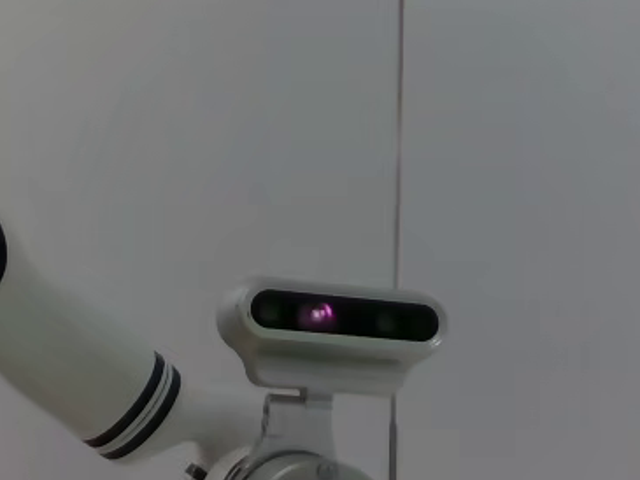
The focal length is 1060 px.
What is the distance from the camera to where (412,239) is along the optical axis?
797 millimetres

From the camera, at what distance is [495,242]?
31.58 inches

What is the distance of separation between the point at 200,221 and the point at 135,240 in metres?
0.050

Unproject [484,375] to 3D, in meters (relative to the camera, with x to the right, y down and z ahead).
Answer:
(0.123, 0.102, 0.793)

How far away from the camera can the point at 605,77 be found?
0.819 metres

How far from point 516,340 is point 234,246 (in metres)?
0.223

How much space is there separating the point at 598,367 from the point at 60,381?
0.453 m

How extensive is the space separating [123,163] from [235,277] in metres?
0.117

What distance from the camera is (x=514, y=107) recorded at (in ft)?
2.662

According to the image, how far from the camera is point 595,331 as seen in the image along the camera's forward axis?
0.804 m

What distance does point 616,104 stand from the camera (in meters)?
0.818

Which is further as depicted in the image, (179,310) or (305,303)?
(179,310)

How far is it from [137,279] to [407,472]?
246 mm

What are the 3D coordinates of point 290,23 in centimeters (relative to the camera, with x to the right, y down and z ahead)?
(-2.2, -16.1, 79.9)

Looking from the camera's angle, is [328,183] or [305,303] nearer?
[305,303]

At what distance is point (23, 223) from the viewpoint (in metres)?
0.774

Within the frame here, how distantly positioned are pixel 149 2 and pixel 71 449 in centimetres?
33.3

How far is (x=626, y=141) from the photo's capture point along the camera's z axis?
0.817 meters

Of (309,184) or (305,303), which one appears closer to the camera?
(305,303)

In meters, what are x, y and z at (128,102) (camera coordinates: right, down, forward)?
(-0.141, -0.101, 0.785)

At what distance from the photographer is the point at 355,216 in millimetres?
794
